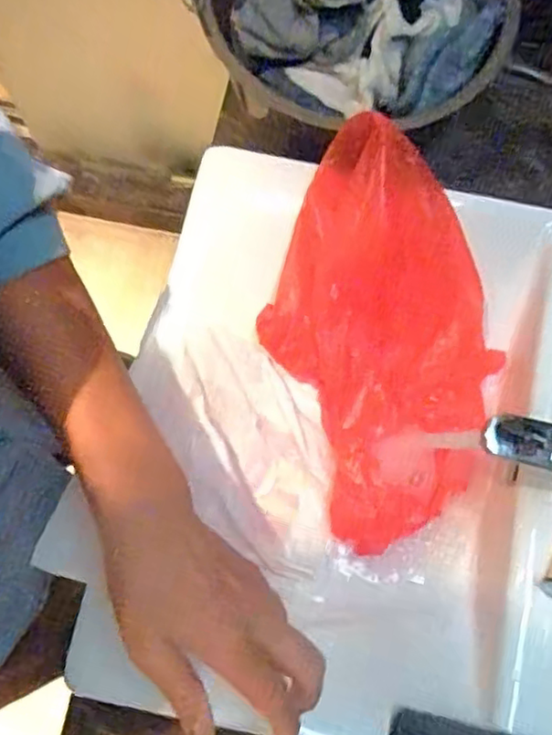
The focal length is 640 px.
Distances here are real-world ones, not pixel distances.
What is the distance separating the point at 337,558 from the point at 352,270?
8.96 inches

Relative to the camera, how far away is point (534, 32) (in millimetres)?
644

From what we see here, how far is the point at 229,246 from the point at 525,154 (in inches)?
14.22

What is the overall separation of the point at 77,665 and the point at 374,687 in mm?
208

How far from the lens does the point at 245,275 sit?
507 mm

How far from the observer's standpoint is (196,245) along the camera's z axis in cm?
49.6

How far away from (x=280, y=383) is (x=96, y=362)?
8.42 inches

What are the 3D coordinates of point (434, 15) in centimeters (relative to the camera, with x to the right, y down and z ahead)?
(11.9, -25.6, 49.5)

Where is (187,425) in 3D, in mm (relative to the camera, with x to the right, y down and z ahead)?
(-66, 48, 485)

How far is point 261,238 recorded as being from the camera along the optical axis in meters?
0.511

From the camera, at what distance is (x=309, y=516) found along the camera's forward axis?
1.695ft

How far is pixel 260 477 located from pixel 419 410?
0.467 feet

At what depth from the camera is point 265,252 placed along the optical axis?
20.21 inches

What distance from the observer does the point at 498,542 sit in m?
0.485

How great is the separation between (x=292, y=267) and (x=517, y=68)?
36.1cm

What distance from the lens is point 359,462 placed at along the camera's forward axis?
1.640ft

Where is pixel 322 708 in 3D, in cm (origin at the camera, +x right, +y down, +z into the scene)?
(3.3, 24.3, 42.7)

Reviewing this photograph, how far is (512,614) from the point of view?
1.472 feet
